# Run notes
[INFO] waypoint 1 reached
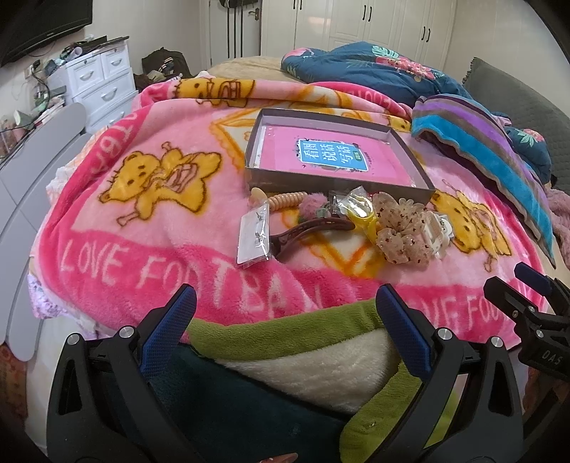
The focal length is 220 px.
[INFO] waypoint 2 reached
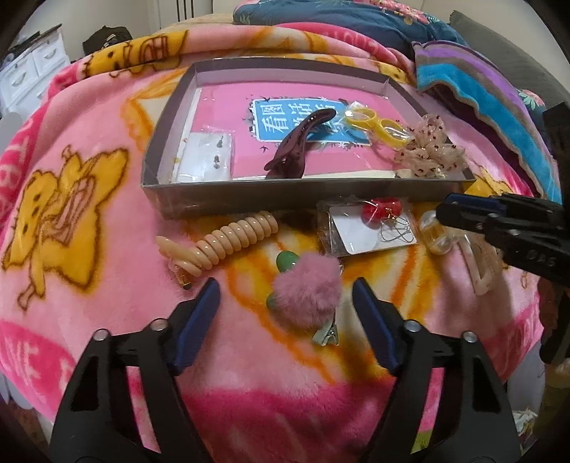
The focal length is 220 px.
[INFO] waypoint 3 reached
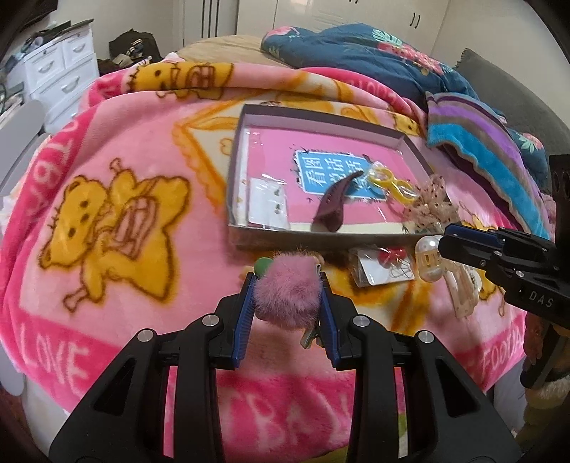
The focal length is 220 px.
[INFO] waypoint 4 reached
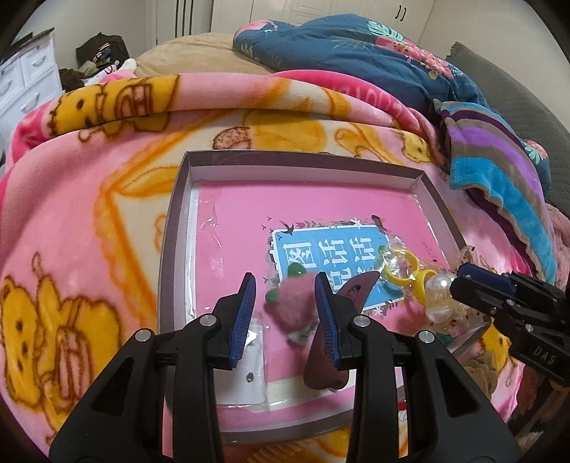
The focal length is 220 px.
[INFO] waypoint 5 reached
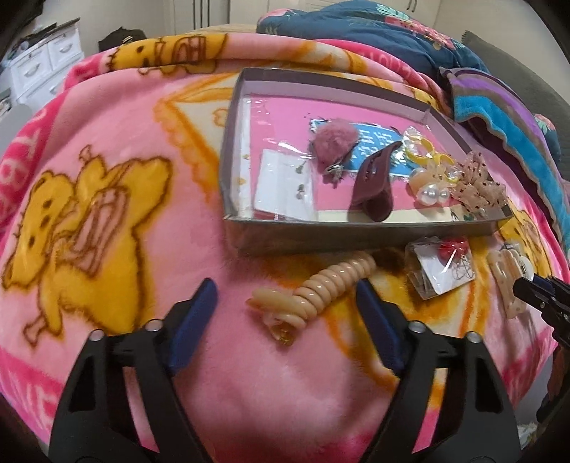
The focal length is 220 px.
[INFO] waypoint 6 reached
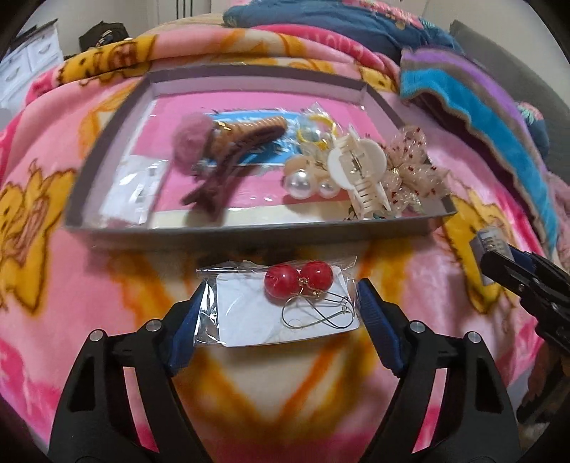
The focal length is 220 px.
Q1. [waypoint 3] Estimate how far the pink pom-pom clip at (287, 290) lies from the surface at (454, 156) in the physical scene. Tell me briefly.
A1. 51 cm or so.

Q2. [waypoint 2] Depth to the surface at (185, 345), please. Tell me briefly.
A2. Roughly 7 cm.

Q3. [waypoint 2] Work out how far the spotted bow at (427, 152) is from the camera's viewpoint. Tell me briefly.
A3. Looks like 19 cm.

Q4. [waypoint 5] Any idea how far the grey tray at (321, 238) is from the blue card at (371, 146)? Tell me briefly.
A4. About 15 cm.

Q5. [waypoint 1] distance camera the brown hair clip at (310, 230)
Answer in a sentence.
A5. The brown hair clip at (310, 230) sits about 24 cm away.

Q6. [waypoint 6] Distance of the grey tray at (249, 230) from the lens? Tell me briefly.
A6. Depth: 11 cm.

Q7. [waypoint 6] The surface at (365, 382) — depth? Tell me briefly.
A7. Approximately 11 cm.

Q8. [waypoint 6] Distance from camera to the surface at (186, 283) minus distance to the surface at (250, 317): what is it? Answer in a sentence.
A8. It's 3 cm farther away.

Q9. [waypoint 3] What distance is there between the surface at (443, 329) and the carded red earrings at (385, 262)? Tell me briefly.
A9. ~11 cm

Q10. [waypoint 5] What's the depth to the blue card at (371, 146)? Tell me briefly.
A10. Roughly 21 cm.

